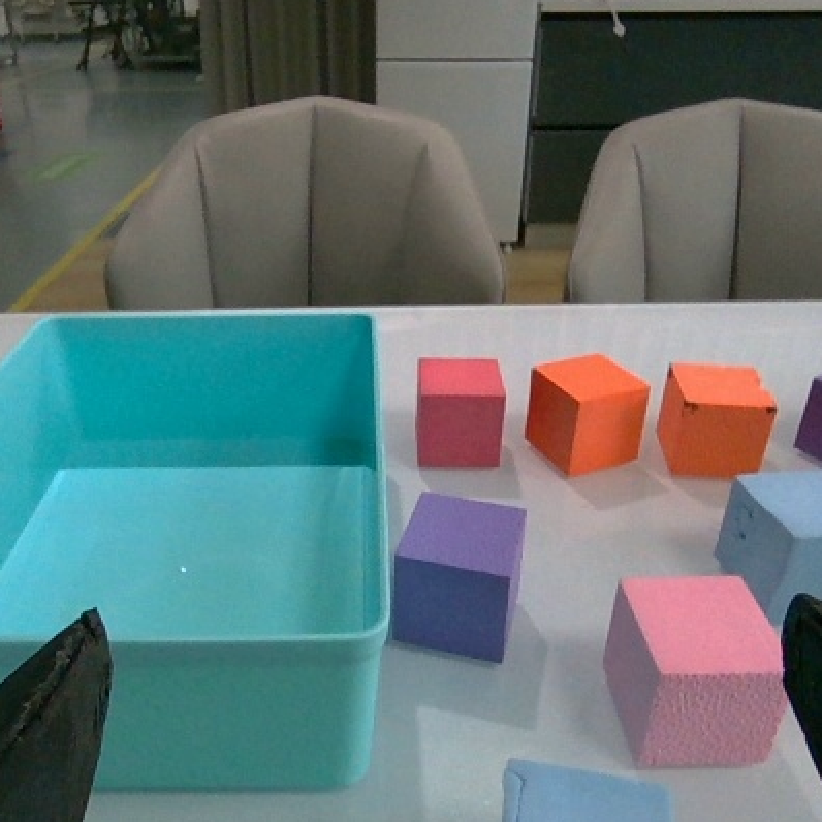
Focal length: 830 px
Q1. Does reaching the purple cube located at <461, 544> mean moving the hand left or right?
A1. Right, judging by the image.

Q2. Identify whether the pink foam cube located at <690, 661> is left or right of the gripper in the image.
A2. It's right for the pink foam cube located at <690, 661>.

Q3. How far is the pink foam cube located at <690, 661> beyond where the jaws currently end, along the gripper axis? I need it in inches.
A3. 6.8 inches in the pointing direction.

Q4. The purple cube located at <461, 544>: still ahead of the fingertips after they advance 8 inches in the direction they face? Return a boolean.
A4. true

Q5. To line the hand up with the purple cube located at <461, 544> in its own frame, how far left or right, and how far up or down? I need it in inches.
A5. The alignment correction needed for the purple cube located at <461, 544> in the gripper frame is 1.9 inches to the right and 7.3 inches down.

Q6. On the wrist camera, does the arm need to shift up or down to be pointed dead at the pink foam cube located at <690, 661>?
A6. Go down.

